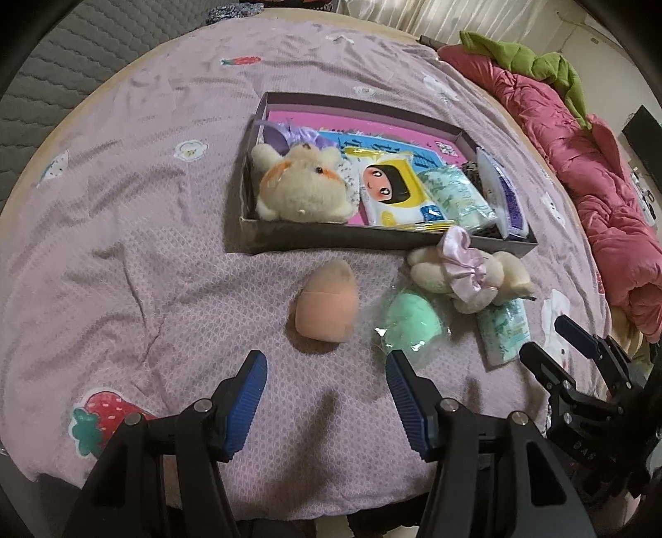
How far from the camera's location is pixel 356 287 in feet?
0.518

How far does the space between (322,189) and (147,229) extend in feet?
0.429

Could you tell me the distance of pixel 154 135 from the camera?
0.199 metres

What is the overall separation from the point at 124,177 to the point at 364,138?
0.886 feet

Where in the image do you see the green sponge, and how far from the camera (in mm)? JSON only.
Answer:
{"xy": [411, 323], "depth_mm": 154}

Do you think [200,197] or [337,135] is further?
[337,135]

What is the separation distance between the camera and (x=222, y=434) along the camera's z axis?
63mm

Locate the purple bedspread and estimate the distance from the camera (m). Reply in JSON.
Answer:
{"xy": [144, 248], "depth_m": 0.146}

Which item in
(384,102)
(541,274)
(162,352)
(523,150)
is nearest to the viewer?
(162,352)

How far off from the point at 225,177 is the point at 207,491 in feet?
0.755

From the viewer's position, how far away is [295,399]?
0.483 feet

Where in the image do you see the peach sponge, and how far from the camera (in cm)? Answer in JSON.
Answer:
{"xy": [327, 305], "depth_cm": 14.7}

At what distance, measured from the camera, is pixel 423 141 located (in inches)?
11.66

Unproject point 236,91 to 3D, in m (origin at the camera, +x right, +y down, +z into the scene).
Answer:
(-0.130, -0.281, 0.262)

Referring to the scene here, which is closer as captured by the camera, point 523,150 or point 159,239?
point 159,239

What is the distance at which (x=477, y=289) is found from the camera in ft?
0.514

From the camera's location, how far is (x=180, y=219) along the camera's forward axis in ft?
0.577

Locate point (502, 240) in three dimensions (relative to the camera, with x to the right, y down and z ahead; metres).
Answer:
(0.163, -0.045, 0.193)

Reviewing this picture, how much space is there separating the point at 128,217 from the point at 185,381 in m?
0.151

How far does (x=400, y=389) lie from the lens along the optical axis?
0.309 feet
